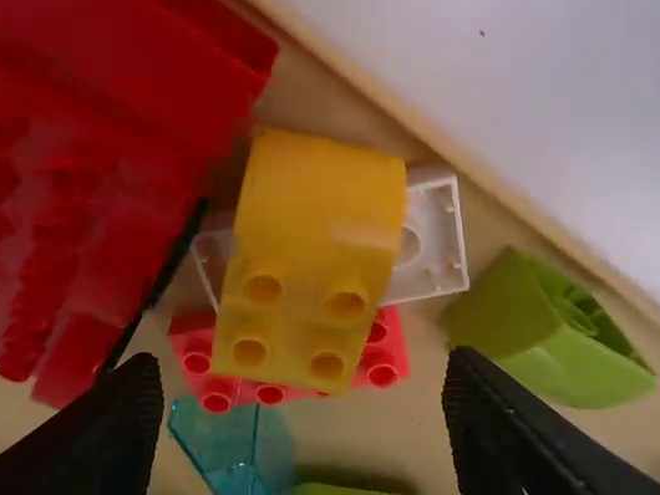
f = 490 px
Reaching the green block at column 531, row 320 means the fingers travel 5.1 cm to the right, 0.0 cm up and 1.6 cm forward.
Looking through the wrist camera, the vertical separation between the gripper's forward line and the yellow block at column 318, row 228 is 2.8 cm up.
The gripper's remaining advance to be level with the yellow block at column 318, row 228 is 0.9 cm.
